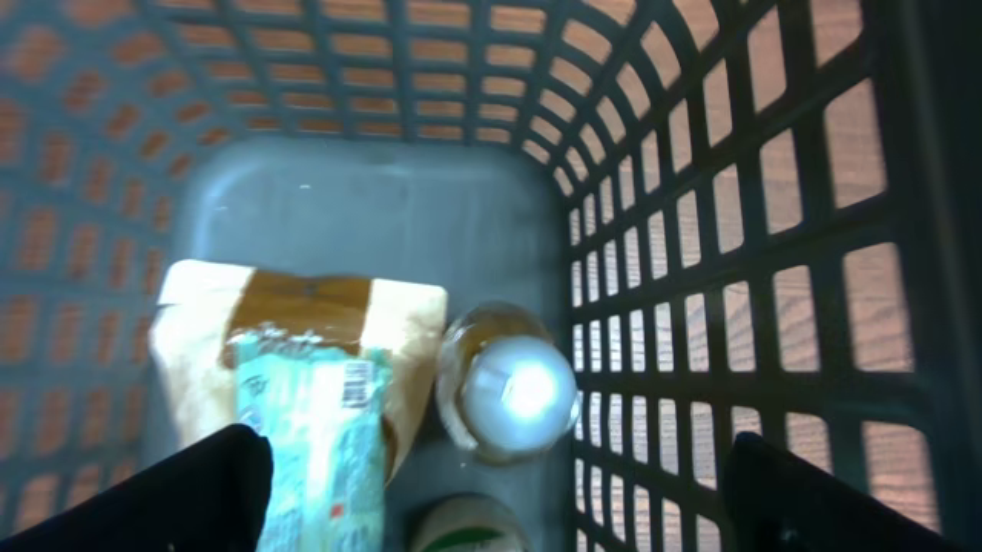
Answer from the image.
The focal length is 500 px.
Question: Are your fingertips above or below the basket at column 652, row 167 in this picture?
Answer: The fingertips appear below the basket at column 652, row 167 in the picture.

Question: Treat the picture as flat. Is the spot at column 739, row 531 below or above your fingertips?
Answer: In the picture, the spot at column 739, row 531 is below the fingertips.

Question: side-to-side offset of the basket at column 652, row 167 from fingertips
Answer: Should be 0.066m to the right.

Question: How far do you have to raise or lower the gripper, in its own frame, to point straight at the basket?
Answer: Roughly 0.023m up.

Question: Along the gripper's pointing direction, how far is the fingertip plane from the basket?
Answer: 0.132m.

